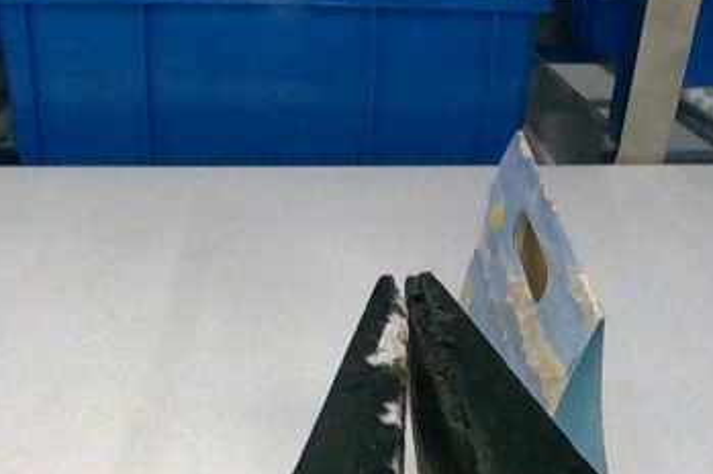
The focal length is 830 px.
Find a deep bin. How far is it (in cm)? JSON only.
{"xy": [176, 56], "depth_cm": 68.5}
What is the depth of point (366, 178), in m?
0.626
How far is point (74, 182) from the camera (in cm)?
62.1
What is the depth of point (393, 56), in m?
0.685
